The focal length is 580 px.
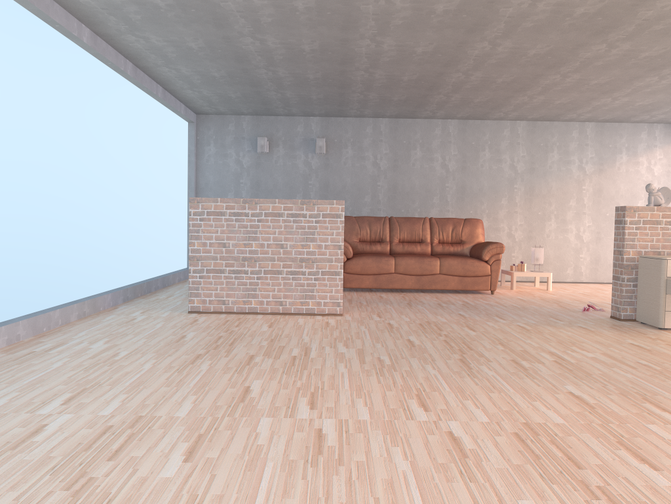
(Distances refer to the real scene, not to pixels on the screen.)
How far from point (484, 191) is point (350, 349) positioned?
18.7ft

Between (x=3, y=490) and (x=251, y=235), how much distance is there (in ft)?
11.9

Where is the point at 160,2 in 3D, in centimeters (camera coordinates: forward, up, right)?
(436, 187, -131)

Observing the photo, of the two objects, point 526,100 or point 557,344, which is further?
point 526,100

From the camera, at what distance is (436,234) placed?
791 cm

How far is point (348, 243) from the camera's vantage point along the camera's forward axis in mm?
7232

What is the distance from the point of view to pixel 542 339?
14.4ft

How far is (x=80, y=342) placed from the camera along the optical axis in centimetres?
396

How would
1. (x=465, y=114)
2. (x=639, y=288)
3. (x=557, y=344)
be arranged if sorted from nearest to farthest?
(x=557, y=344), (x=639, y=288), (x=465, y=114)

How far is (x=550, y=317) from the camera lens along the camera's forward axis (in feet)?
17.9

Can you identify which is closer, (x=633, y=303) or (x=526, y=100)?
(x=633, y=303)

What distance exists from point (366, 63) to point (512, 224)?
4.16 m

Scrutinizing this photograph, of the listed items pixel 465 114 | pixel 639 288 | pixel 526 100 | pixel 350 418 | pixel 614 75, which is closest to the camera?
pixel 350 418

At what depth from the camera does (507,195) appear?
29.3ft

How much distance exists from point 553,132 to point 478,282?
3.16m

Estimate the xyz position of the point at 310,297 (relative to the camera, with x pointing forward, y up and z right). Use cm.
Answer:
(532, -42, -23)

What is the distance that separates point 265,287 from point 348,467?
3408mm

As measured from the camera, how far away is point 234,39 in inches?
205

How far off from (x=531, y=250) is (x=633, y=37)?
3.66 m

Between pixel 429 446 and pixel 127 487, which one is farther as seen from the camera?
pixel 429 446

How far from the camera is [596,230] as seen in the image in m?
8.96

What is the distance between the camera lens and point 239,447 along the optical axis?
216cm

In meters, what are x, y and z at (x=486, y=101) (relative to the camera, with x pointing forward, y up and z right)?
(7.55, 1.95, 1.96)
